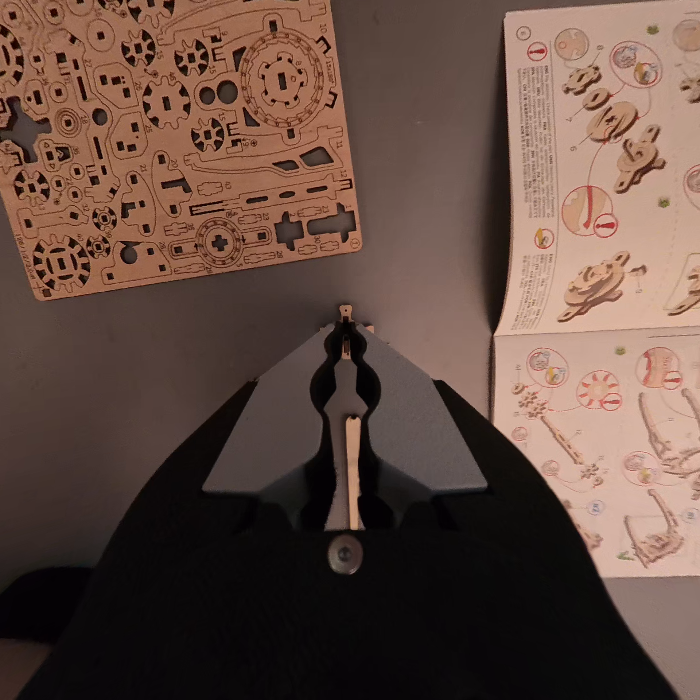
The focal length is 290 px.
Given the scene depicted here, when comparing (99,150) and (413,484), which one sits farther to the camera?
(99,150)

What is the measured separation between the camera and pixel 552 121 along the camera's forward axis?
13.3 cm

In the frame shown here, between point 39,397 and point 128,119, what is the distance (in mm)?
162

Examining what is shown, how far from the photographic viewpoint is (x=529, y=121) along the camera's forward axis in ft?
0.44

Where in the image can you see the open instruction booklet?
(606, 265)

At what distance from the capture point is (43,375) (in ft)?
0.56

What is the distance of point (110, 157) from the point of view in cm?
14.7

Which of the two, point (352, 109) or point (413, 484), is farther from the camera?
point (352, 109)

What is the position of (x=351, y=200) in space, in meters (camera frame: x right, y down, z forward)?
(0.001, -0.075, 0.148)

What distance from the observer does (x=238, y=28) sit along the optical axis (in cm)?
13.7

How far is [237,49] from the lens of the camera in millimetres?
138

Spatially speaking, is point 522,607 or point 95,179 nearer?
point 522,607

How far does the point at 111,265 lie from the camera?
6.17 inches

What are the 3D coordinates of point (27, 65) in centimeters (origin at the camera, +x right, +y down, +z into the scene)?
(-15.5, -13.7, 14.1)

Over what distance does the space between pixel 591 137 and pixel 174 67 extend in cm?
19.6

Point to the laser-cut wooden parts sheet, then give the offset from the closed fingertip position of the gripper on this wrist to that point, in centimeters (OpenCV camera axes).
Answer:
(170,151), offset (-8.8, -8.6, -0.7)

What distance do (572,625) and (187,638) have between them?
0.180 feet

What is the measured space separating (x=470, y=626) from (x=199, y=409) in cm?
16.6

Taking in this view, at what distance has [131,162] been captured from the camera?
14.8 centimetres
